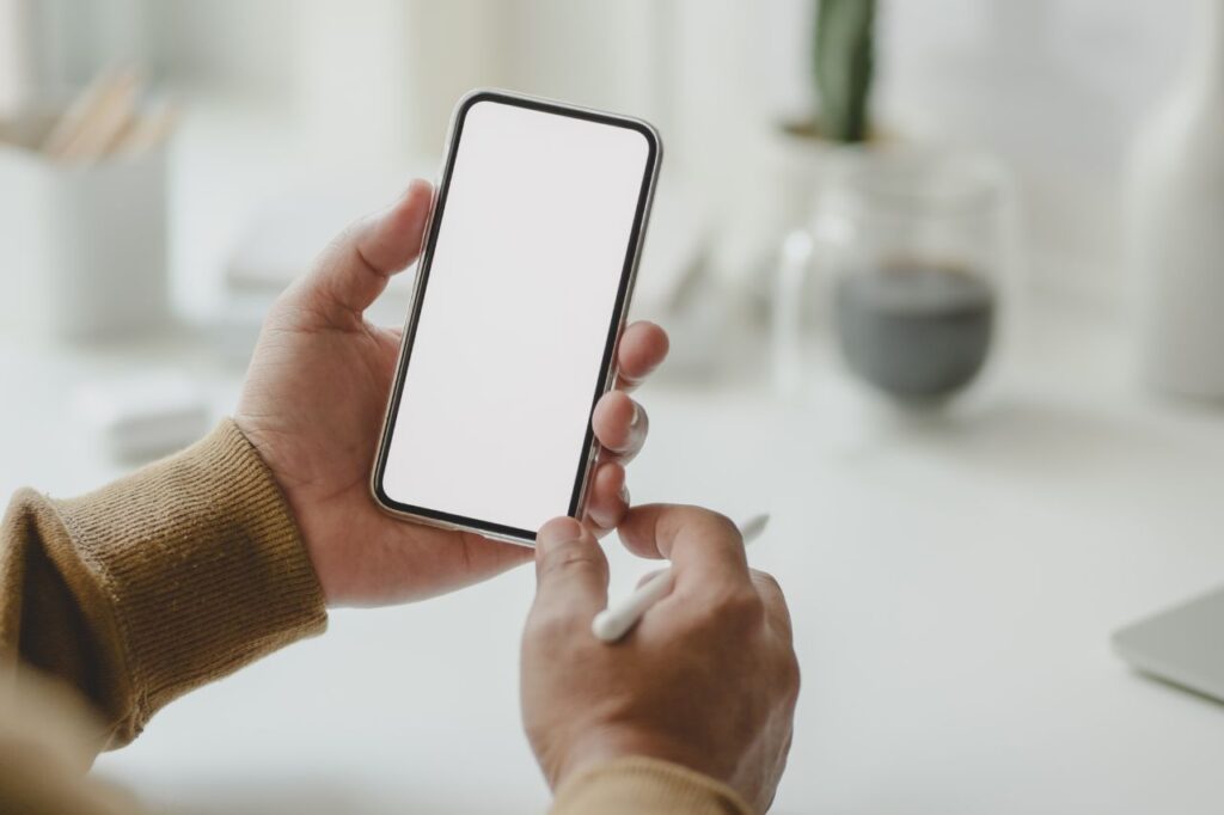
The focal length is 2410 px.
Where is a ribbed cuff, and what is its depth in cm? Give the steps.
Location: (195, 567)
Edges: (190, 690), (200, 442)
Span in pixels = √((200 − 190)² + (690 − 442)²) = 248 px
Real span ≈ 8.1 cm
Distance from the camera = focal length × real span / span in pixels = 2410 × 8.1 / 248 = 78.7 cm
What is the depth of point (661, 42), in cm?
134.0
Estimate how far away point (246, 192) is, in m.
1.351
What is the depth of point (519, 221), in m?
0.825
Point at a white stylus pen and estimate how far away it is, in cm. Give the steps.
Location: (654, 594)
Edges: (593, 632), (767, 515)
Span in pixels = √((767 − 593)² + (632 − 515)²) = 210 px
Real span ≈ 6.2 cm
Distance from the camera = focal length × real span / span in pixels = 2410 × 6.2 / 210 = 71.2 cm
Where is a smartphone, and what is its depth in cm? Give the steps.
Location: (514, 314)
Edges: (463, 527), (569, 105)
Span in pixels = √((569 − 463)² + (527 − 105)²) = 435 px
Real span ≈ 14.9 cm
Distance from the camera = focal length × real span / span in pixels = 2410 × 14.9 / 435 = 82.5 cm
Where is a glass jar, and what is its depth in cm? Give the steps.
Location: (904, 271)
Edges: (857, 377), (958, 154)
Span in pixels = √((958 − 857)² + (377 − 154)²) = 245 px
Real span ≈ 10.6 cm
Distance from the camera = focal length × real span / span in pixels = 2410 × 10.6 / 245 = 104.3 cm
